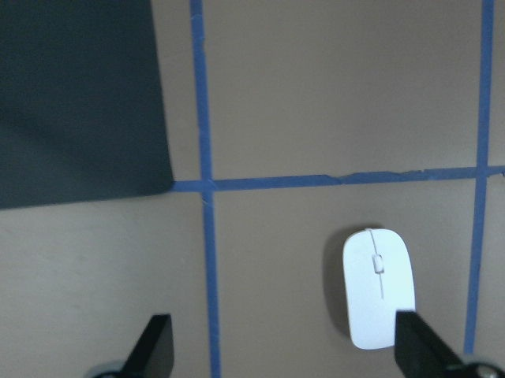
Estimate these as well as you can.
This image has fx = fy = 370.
1. Can u tell how long the white mouse at pixel (377, 269) is
I need it in mm.
Best guess, 102 millimetres.
2. Before the grasp: does the white mouse at pixel (377, 269) fit within a 90 millimetres grip aperture?
yes
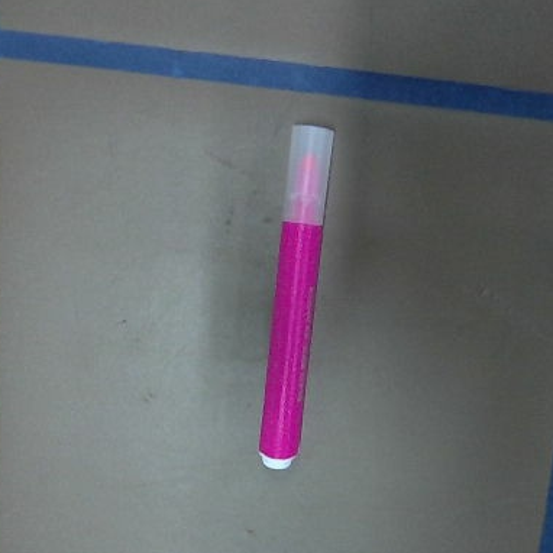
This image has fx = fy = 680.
3. Can u tell how long the magenta pen at pixel (311, 142) is
I need it in mm.
Best guess, 139 millimetres.
